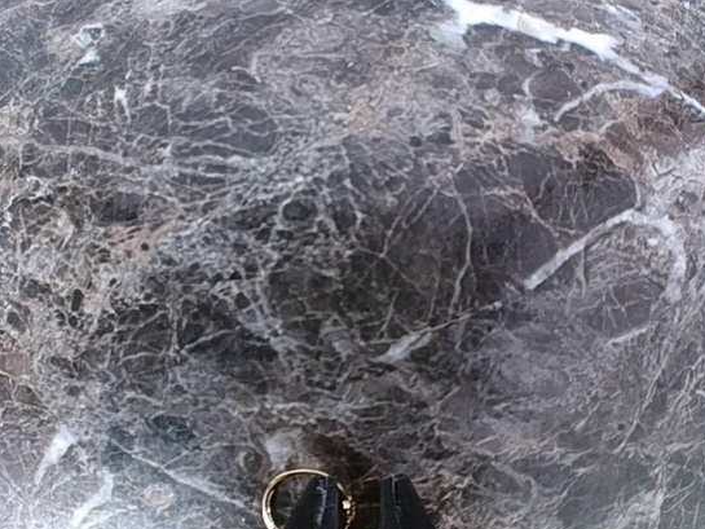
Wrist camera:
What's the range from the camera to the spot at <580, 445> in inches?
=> 3.9 inches
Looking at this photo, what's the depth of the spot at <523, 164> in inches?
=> 4.2 inches
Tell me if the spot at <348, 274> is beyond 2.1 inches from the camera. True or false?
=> True
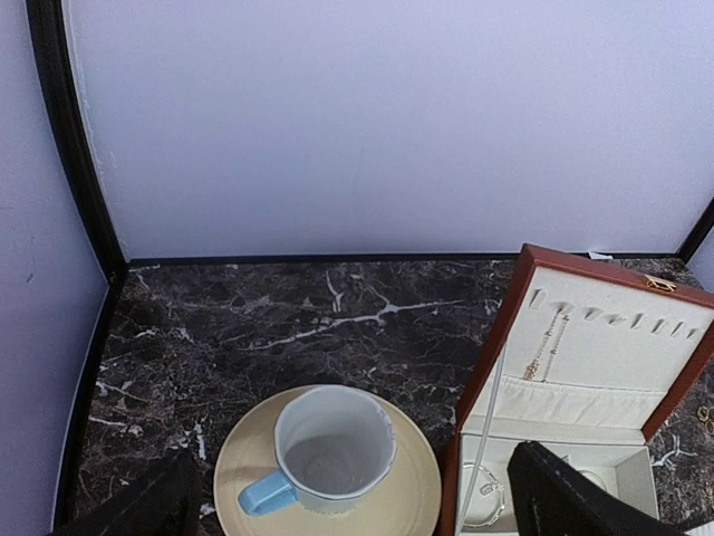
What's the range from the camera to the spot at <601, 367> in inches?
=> 10.9 inches
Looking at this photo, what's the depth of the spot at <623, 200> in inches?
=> 22.1 inches
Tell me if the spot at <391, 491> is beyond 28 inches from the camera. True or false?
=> False
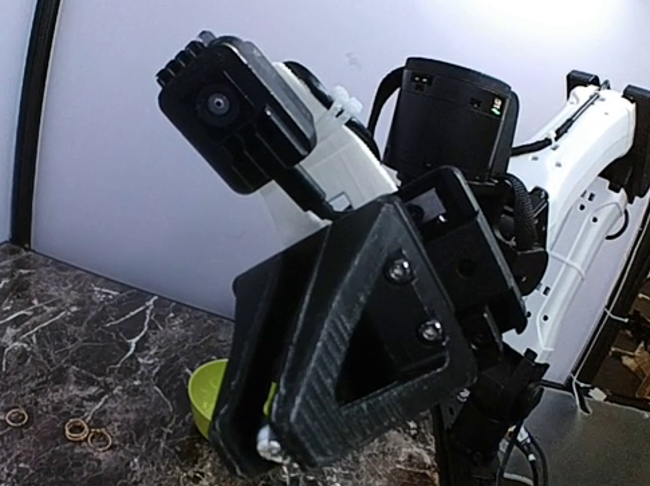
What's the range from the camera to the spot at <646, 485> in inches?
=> 18.7 inches
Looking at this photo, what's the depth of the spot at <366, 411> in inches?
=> 4.3 inches
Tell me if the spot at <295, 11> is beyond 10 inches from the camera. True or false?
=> True
